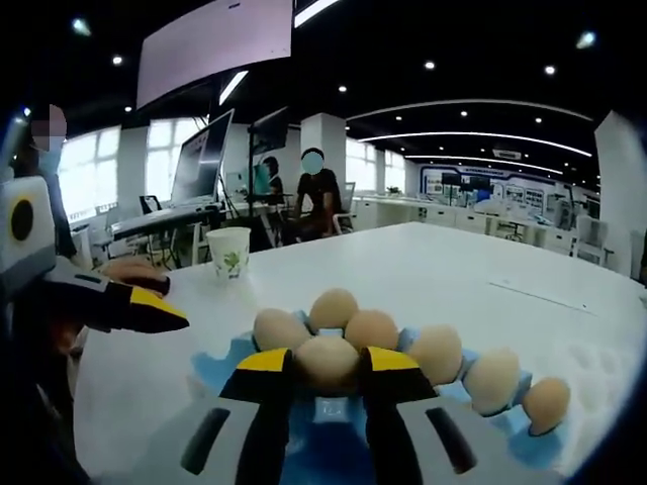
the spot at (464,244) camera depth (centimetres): 57.3
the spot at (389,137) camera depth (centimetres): 513.5
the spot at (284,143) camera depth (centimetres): 142.9
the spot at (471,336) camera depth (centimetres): 18.0
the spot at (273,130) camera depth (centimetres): 145.1
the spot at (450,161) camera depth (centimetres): 513.8
